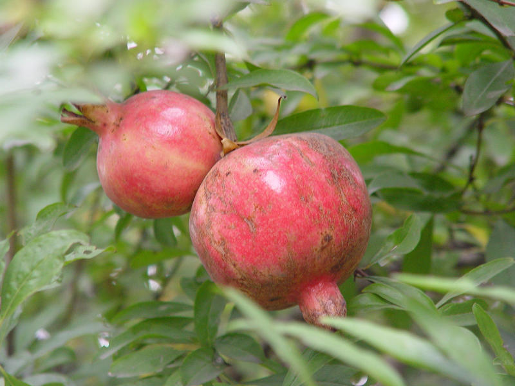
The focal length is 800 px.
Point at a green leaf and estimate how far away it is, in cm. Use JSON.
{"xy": [333, 121], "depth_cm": 42.0}
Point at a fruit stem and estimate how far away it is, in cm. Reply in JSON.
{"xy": [222, 95], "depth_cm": 39.7}
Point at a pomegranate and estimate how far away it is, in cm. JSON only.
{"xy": [284, 222], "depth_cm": 34.1}
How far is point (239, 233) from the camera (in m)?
0.34
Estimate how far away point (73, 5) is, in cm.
28.5
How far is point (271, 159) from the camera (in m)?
0.35
